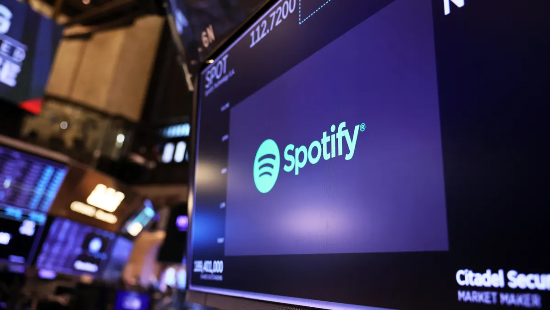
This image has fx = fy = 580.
the computer monitor at (x=74, y=249) width across (centimetres):
48
sensor-to-computer monitor at (x=74, y=249) distance (centimetres):
399
